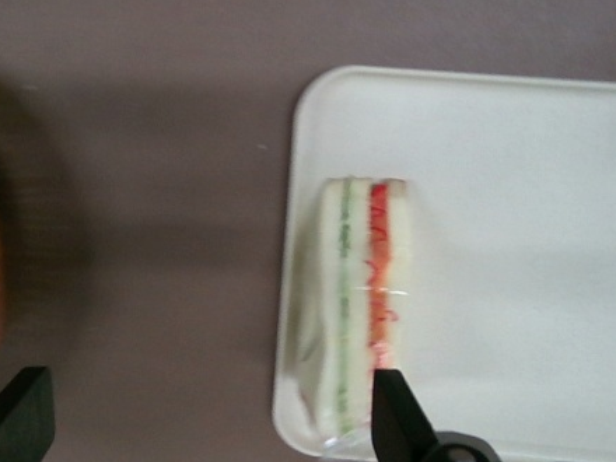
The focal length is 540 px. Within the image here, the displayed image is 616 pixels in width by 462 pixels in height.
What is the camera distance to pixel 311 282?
0.334 metres

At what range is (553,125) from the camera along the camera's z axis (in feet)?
1.087

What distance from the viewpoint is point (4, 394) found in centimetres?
12.5

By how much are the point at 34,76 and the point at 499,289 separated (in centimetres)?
32.3

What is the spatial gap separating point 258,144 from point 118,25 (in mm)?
110

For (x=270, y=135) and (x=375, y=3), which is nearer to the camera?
(x=375, y=3)

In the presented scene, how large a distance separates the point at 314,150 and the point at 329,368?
0.130 m

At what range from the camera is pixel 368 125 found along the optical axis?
329 millimetres

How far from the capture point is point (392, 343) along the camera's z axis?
0.289 metres

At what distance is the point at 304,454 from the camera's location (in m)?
0.405

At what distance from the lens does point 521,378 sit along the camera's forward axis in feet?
1.253

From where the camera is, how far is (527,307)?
36.6 cm

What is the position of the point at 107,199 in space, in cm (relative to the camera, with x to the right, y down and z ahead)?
(-13.1, -2.0, 34.3)

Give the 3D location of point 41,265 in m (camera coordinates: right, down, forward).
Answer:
(-0.182, 0.024, 0.356)

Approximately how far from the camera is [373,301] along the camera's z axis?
0.296 m

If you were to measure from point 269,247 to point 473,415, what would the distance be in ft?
0.601

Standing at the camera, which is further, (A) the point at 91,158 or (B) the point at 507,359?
(B) the point at 507,359

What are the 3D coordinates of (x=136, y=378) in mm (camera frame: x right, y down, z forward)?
(-123, 106, 385)

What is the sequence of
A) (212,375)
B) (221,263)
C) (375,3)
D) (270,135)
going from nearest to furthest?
1. (375,3)
2. (270,135)
3. (221,263)
4. (212,375)

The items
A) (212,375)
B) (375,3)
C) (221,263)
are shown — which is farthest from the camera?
(212,375)

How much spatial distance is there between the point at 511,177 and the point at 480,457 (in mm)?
260

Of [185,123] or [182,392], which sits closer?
[185,123]

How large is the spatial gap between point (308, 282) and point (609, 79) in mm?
212
